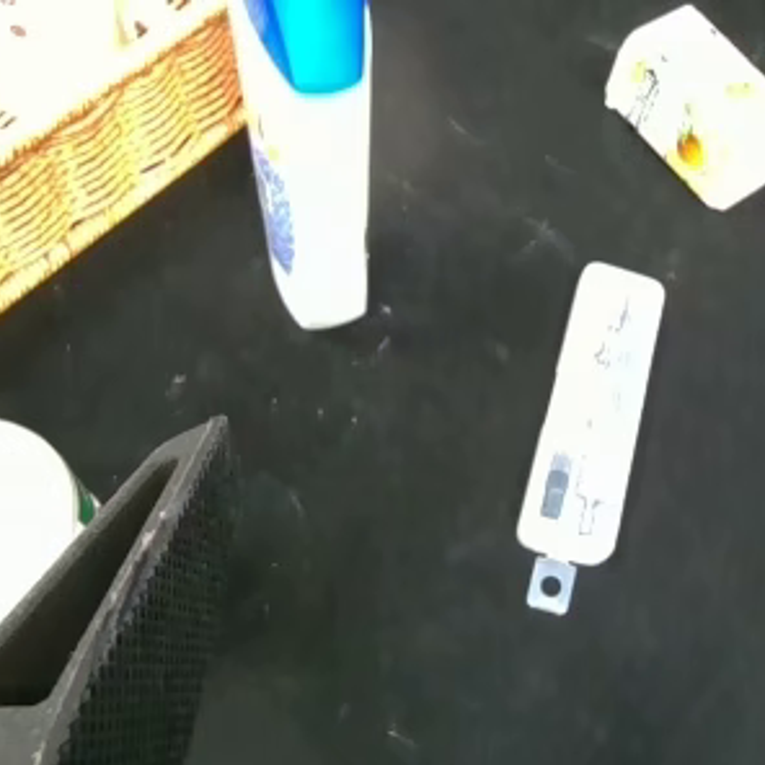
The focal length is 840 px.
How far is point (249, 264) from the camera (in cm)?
34.0
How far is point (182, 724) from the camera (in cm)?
9.1
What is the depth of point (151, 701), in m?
0.083
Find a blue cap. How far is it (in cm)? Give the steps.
Pixel: (326, 52)
Edge pixels: (267, 46), (363, 46)
Size in pixels = 363 - 267 = 96 px
Real size ≈ 2.4 cm
Depth = focal length * real size / size in pixels = 840 * 2.4 / 96 = 21.0 cm
